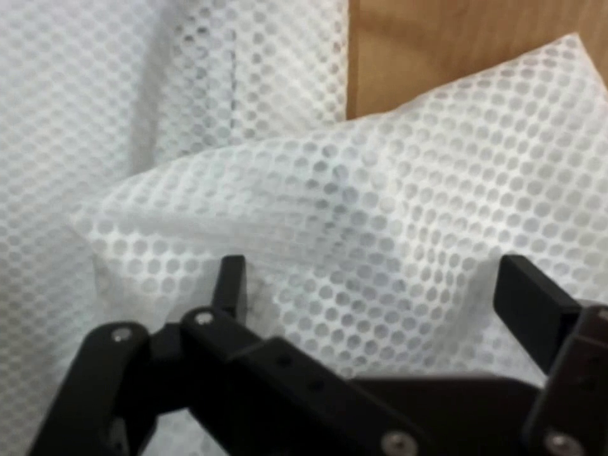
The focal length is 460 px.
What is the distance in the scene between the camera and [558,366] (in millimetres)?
93

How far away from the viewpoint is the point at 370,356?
159 mm

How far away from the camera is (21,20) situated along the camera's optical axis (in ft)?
0.56

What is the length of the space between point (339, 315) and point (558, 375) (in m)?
0.08

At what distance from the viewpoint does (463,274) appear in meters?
0.16

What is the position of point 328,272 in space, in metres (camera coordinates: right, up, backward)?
(0.008, -0.015, -0.159)

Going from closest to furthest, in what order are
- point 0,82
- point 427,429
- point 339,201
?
point 427,429 → point 339,201 → point 0,82

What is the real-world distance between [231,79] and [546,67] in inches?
4.31

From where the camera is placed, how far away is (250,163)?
15.6cm

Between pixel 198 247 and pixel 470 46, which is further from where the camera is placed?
pixel 470 46

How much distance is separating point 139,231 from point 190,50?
0.07 metres

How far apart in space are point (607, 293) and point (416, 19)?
0.12 metres

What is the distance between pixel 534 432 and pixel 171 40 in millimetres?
163

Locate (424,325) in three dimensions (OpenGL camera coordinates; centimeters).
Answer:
(4.1, -3.4, -16.0)

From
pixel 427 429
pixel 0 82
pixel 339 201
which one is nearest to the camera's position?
pixel 427 429

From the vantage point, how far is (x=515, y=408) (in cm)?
8.9

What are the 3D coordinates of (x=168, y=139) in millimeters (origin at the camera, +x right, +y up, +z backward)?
(-52, 34, -175)

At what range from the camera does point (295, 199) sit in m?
0.15

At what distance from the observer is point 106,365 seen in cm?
9.5

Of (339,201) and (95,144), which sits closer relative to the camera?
(339,201)

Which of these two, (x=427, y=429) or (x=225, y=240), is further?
(x=225, y=240)

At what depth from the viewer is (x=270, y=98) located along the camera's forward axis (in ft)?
0.55

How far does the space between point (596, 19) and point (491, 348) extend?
5.03 inches
